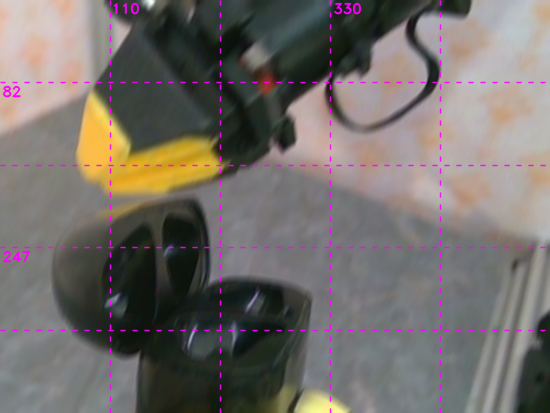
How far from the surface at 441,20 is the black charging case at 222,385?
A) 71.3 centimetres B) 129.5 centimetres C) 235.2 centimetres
A)
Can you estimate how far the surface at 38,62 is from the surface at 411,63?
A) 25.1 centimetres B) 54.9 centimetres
B)
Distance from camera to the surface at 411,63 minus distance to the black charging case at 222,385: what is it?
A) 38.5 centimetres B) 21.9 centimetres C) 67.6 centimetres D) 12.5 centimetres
C)
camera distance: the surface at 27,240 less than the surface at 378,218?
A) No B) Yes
B)
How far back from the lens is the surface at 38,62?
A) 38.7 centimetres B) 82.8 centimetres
B)
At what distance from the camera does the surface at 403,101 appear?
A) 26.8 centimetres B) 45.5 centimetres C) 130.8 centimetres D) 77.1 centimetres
D)
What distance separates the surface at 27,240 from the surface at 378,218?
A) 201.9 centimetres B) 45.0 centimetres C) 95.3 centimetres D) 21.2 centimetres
B)
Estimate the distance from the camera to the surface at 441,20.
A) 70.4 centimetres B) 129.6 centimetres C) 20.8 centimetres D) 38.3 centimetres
A)
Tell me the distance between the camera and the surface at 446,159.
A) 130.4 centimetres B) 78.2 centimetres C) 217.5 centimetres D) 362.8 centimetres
B)
